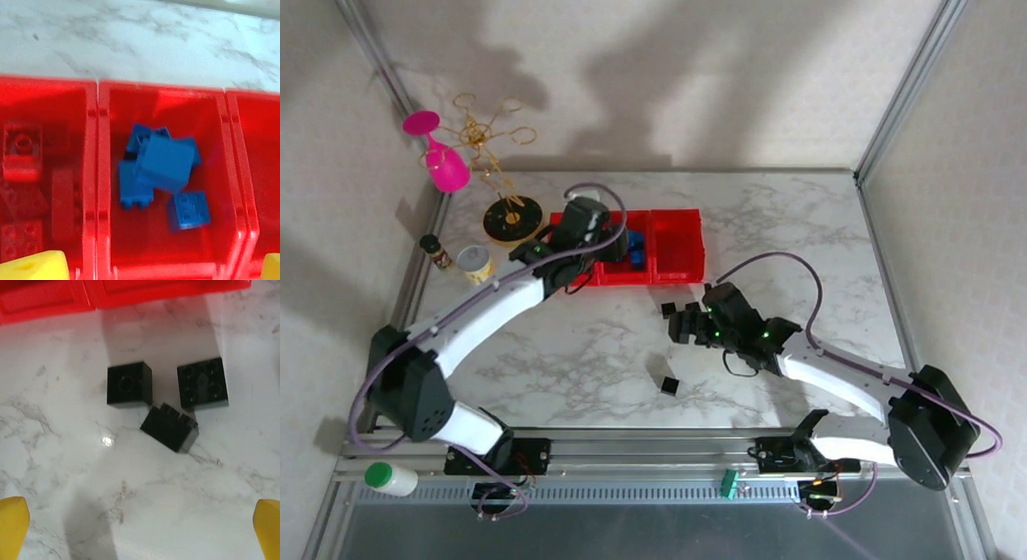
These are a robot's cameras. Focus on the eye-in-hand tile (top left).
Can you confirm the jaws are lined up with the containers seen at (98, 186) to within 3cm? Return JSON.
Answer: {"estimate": false}
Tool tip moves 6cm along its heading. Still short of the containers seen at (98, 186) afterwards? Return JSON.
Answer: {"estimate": true}
